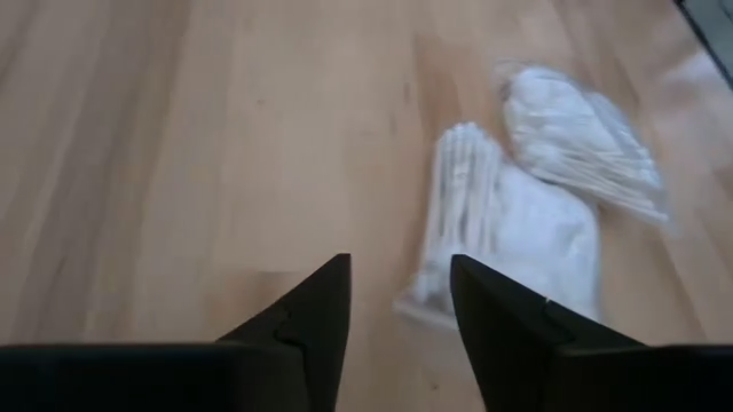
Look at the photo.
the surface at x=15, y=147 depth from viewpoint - 0.114 m
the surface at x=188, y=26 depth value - 0.157 m
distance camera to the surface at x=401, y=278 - 0.139 m
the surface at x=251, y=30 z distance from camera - 0.169 m
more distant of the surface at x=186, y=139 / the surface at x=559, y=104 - the surface at x=559, y=104
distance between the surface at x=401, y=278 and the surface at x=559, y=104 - 0.123 m
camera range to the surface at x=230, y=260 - 0.121 m
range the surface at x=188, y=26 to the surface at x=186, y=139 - 0.058 m
